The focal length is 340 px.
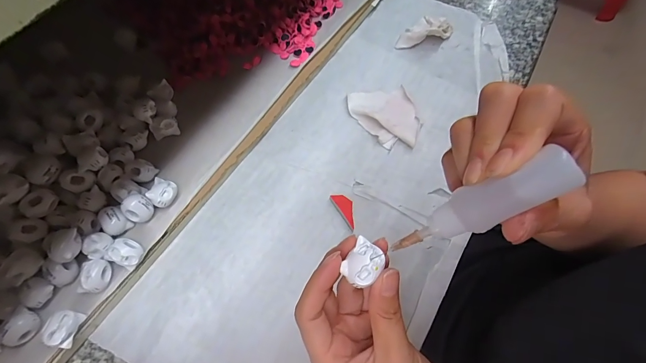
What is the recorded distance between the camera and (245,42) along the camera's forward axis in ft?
1.29

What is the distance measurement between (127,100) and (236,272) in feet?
0.69

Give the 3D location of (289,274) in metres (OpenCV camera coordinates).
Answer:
(-0.029, 0.082, 0.298)

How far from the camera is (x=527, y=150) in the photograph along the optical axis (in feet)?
0.47

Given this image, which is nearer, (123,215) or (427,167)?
(123,215)

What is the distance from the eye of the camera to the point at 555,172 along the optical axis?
0.440 feet

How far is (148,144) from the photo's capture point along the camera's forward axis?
0.34 meters

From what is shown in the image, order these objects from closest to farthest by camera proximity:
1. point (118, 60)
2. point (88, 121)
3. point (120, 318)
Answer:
1. point (120, 318)
2. point (88, 121)
3. point (118, 60)

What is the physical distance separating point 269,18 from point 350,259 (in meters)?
0.32

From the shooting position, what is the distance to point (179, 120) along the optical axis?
13.87 inches

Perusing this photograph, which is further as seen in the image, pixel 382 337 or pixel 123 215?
pixel 123 215

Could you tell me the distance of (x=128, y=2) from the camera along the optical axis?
1.339 feet

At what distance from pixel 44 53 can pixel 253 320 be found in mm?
375

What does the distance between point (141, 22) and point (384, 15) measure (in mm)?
308

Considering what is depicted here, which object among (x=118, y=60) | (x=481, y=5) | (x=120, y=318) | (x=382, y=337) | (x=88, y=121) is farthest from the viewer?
(x=481, y=5)

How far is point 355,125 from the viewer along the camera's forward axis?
0.37 m

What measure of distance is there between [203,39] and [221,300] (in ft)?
0.94

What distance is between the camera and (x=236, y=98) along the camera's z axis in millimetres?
371

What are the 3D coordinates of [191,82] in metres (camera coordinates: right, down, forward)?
(-0.146, -0.110, 0.373)

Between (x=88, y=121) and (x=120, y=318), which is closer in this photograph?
(x=120, y=318)

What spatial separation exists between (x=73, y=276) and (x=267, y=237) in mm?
160

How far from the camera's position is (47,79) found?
0.36 metres

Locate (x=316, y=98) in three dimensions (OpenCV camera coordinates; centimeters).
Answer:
(-0.8, -9.3, 37.8)
